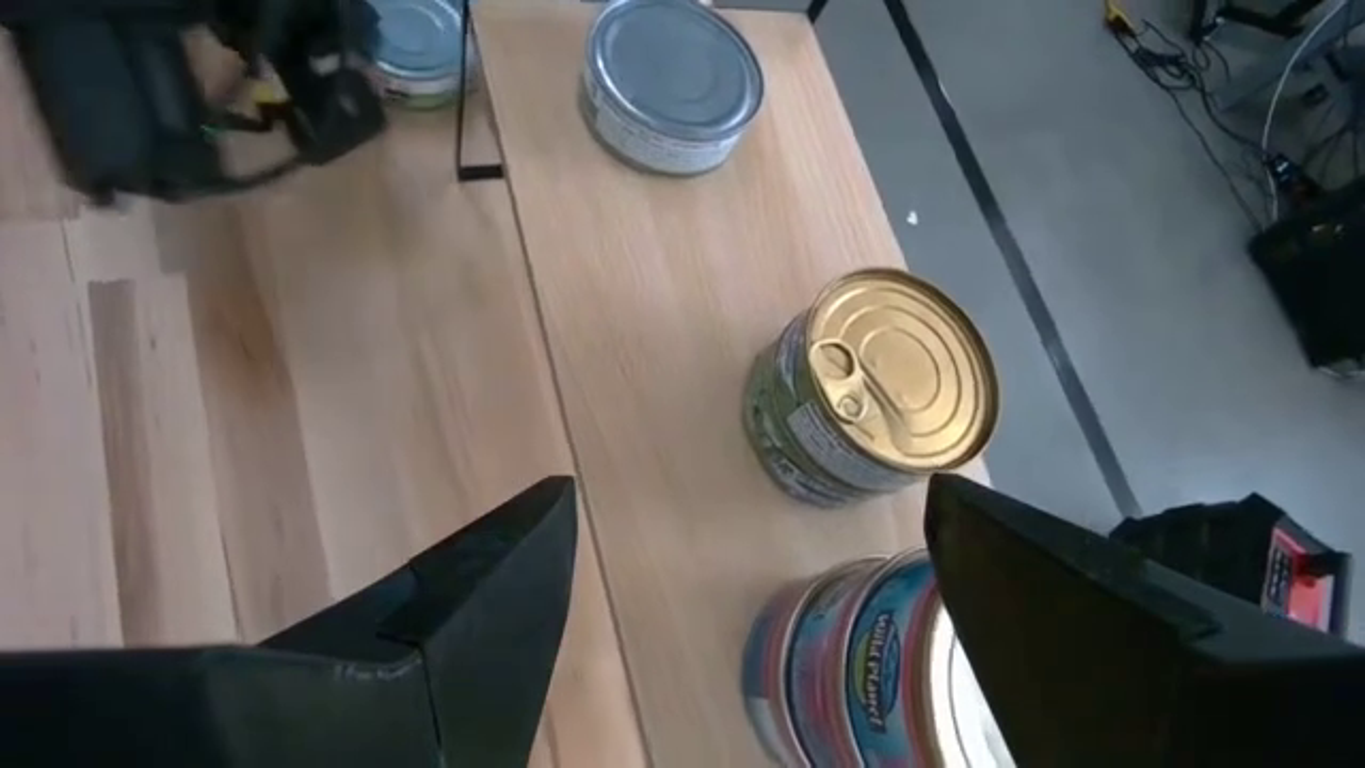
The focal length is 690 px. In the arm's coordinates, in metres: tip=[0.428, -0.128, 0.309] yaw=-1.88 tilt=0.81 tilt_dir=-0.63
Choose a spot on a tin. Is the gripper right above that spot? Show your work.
Tin: pixel (670, 94)
Spot straight below the gripper: (537, 622)
Gap right in the picture ≈ 0.019 m
Gap up in the picture ≈ 0.217 m
Picture right, in the arm's axes = (cos(yaw), sin(yaw)) = (cos(-1.88), sin(-1.88)) = (-0.304, -0.953)
Picture up, in the arm's axes = (-sin(yaw), cos(yaw)) = (0.953, -0.304)
Move = gap right * picture right + gap up * picture up = 0.019 * (-0.304, -0.953) + 0.217 * (0.953, -0.304) = (0.201, -0.084) m
New position = tip + move = (0.428, -0.128) + (0.201, -0.084) = (0.629, -0.212) m
Distance to move = sqrt(0.201^2 + (-0.084)^2) = 0.218 m
Lined up (within 0.02 m)? 0.218 >= 0.02, so no
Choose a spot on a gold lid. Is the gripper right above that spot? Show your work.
Gold lid: pixel (903, 372)
Spot straight below the gripper: (537, 622)
Gap right in the picture ≈ 0.107 m
Gap up in the picture ≈ 0.080 m
Picture right, in the arm's axes = (cos(yaw), sin(yaw)) = (cos(-1.88), sin(-1.88)) = (-0.304, -0.953)
Picture up, in the arm's axes = (-sin(yaw), cos(yaw)) = (0.953, -0.304)
Move = gap right * picture right + gap up * picture up = 0.107 * (-0.304, -0.953) + 0.080 * (0.953, -0.304) = (0.044, -0.126) m
New position = tip + move = (0.428, -0.128) + (0.044, -0.126) = (0.472, -0.254) m
Distance to move = sqrt(0.044^2 + (-0.126)^2) = 0.133 m
Lined up (within 0.02 m)? 0.133 >= 0.02, so no
